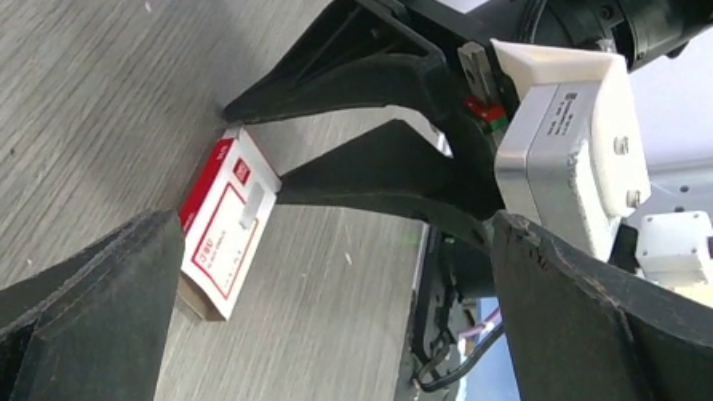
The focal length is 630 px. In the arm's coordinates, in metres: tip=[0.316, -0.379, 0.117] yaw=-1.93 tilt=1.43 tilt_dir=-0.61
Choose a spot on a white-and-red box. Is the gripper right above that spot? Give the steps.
White-and-red box: at (227, 208)
Where the gripper would land: (46, 269)
Error right in the image ≈ 0.069 m
Error up in the image ≈ 0.038 m
Image right, in the arm's axes = (cos(yaw), sin(yaw)) = (cos(-1.93), sin(-1.93)) = (-0.352, -0.936)
Image up, in the arm's axes = (-sin(yaw), cos(yaw)) = (0.936, -0.352)
Move = error right × image right + error up × image up = 0.069 × (-0.352, -0.936) + 0.038 × (0.936, -0.352) = (0.011, -0.078) m
Goal = tip + move = (0.316, -0.379) + (0.011, -0.078) = (0.327, -0.457) m
Length of the move = √(0.011² + (-0.078)²) = 0.079 m
Lined up (within 0.02 m)? 0.079 ≥ 0.02, so no
